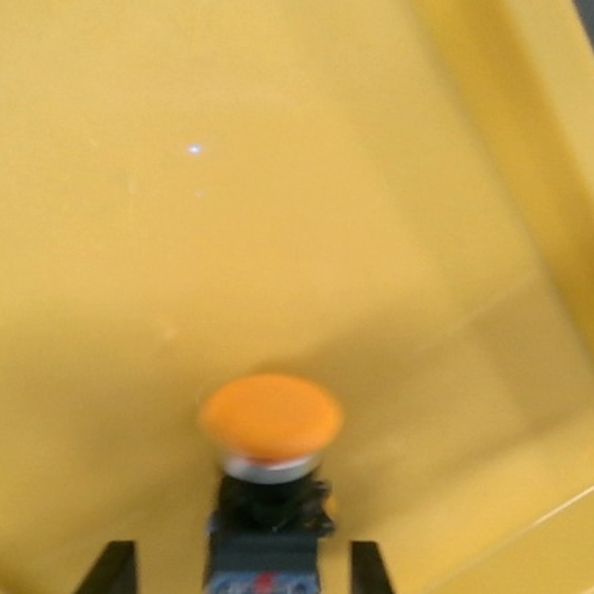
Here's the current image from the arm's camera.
What distance is there between the yellow button located at (x=262, y=417) and the yellow tray located at (x=68, y=207)?
A) 4.4 centimetres B) 26.9 centimetres C) 14.7 centimetres D) 8.0 centimetres
D
For my lab report, what is the width of the yellow button?
A) 7.1 centimetres B) 3.9 centimetres
B
